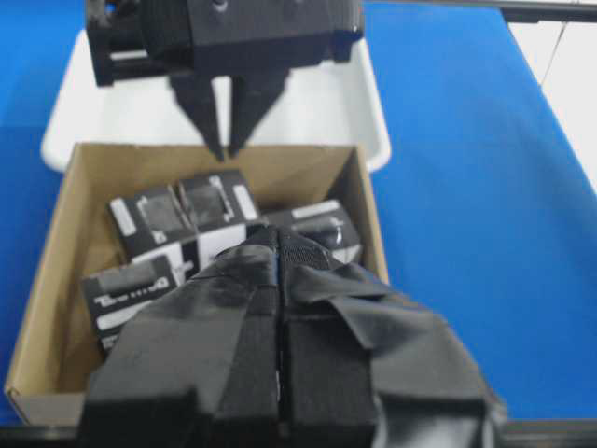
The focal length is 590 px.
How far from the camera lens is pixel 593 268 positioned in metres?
0.443

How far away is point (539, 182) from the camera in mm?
503

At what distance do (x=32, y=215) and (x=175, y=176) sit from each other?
114mm

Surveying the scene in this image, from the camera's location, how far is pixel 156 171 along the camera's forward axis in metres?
0.432

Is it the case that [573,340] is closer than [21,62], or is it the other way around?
[573,340]

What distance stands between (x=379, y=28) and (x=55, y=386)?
49.4 cm

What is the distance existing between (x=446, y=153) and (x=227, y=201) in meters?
0.221

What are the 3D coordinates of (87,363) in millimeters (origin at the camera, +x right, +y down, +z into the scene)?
(-124, 89, 367)

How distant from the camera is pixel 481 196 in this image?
487 mm

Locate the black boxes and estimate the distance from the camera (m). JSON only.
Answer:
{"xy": [216, 200], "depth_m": 0.401}

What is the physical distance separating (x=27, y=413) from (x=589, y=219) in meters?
0.427

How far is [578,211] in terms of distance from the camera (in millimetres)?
483

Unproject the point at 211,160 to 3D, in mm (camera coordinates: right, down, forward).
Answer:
(-55, -43, 425)

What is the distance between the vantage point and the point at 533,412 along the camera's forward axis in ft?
1.192

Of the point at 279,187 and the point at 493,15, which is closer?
the point at 279,187

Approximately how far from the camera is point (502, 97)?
58.1 centimetres

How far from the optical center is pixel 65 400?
29.4 cm
